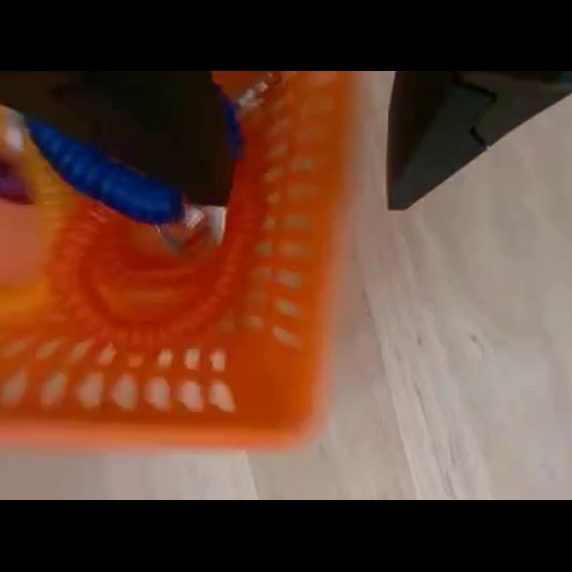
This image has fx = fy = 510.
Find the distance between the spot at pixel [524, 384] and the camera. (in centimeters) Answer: 13.7 centimetres
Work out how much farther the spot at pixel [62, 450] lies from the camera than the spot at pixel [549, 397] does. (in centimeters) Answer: 3.2 centimetres
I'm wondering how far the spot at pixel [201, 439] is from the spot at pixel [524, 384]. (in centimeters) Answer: 8.9 centimetres
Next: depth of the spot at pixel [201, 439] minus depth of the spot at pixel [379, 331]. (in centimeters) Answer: -3.4 centimetres
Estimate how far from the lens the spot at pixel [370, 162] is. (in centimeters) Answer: 14.8 centimetres
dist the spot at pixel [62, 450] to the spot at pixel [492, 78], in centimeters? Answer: 16.4 centimetres
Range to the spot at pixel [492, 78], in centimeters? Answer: 5.2 centimetres
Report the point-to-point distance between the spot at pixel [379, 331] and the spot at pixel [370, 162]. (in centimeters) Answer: 5.0 centimetres
